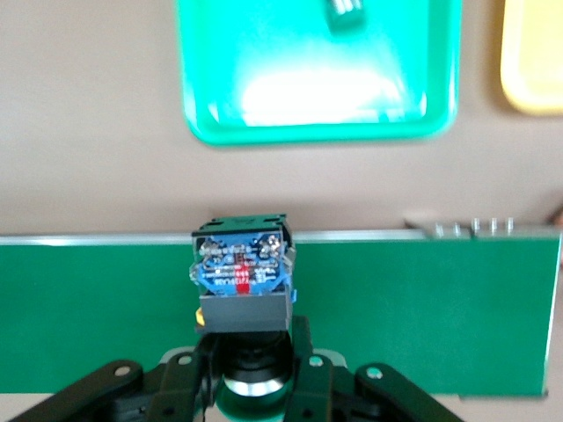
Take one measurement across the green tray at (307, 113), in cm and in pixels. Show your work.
Physical span ≈ 25.6 cm
Edge pixels: (180, 72), (458, 72)
Span in pixels = 458 - 180 = 278 px
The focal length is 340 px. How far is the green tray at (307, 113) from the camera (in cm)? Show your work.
Depth = focal length * physical span / span in pixels = 340 * 25.6 / 278 = 31.3 cm
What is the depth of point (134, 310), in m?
0.31
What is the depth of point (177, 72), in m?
0.34
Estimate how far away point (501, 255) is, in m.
0.29
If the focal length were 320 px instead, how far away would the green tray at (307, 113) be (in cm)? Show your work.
Depth = focal length * physical span / span in pixels = 320 * 25.6 / 278 = 29.5 cm
